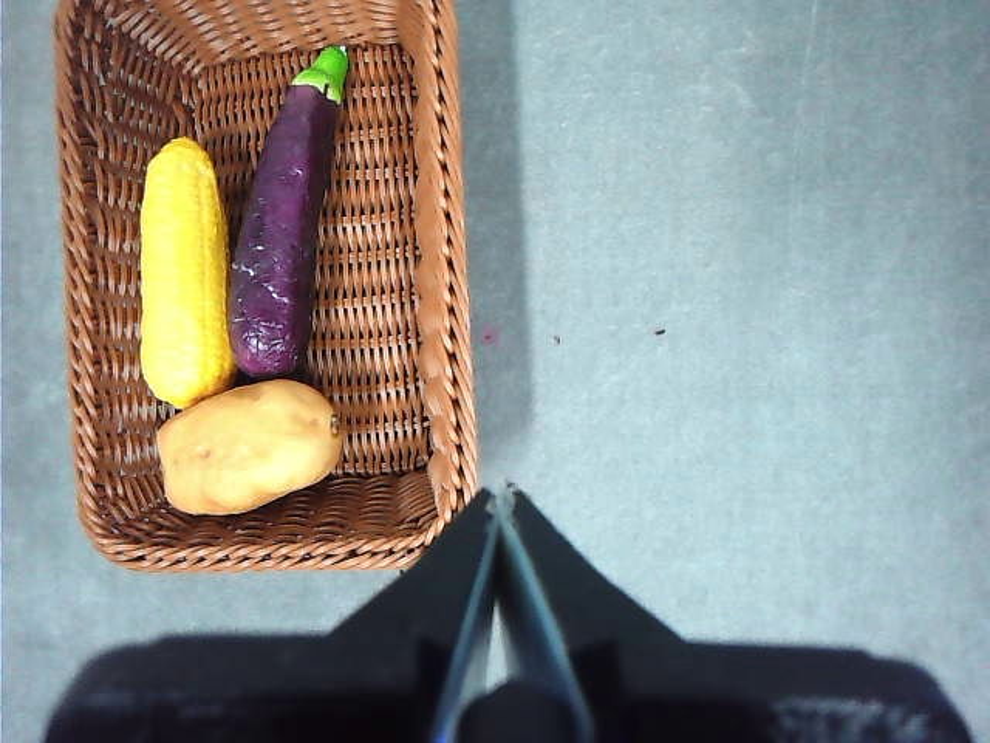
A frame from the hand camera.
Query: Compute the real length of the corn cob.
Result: About 12.9 cm.
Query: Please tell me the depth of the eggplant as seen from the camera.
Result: About 32.8 cm.
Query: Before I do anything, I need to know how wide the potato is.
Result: About 5.6 cm.
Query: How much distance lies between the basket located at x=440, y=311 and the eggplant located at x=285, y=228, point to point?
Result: About 9.0 cm.
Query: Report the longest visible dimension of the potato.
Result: About 8.5 cm.
